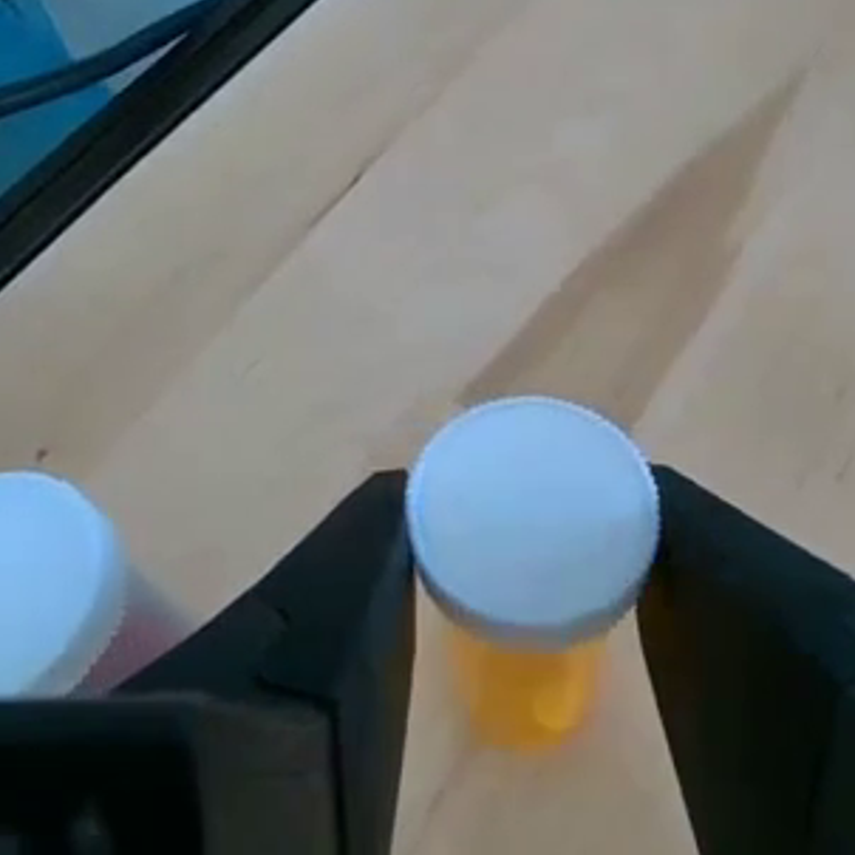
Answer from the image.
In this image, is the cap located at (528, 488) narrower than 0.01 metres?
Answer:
nope
